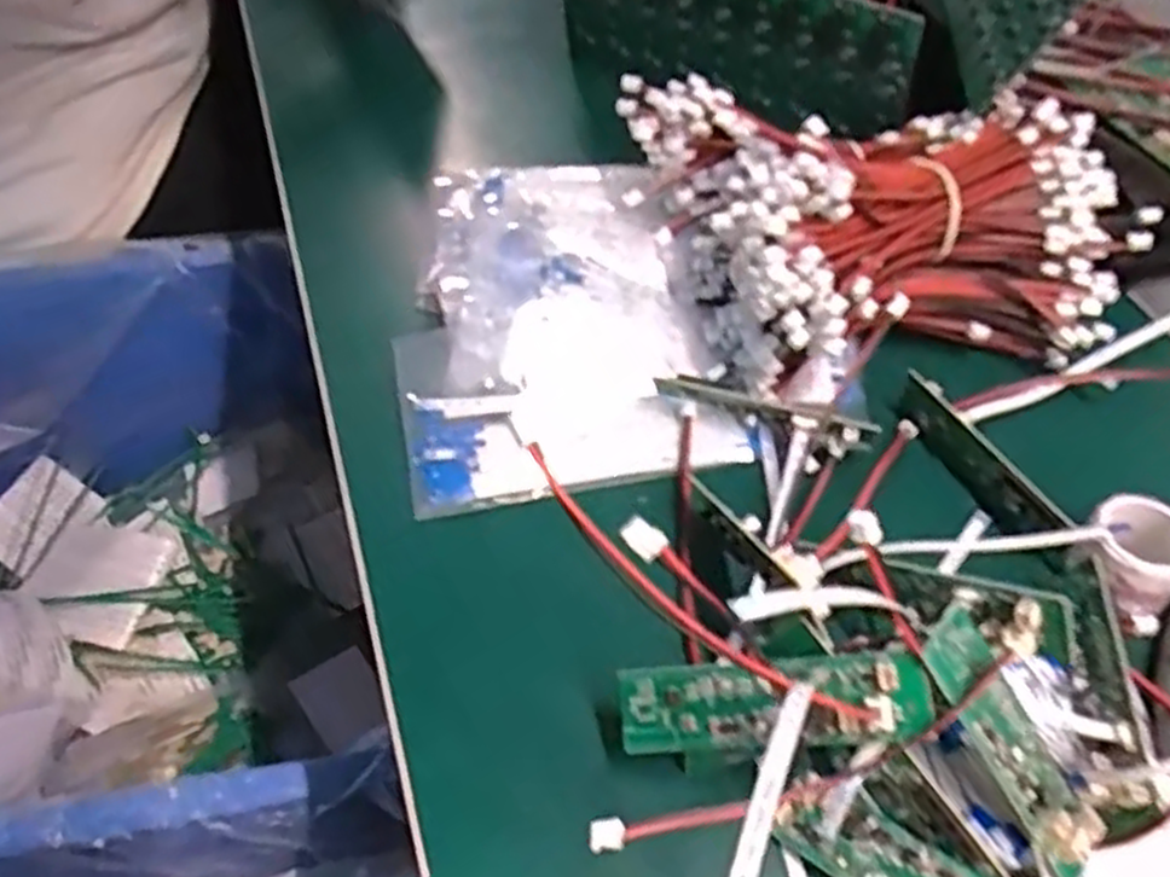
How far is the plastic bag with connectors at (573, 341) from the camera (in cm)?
37.3
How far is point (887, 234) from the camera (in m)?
0.341
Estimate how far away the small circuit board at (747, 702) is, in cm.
25.7
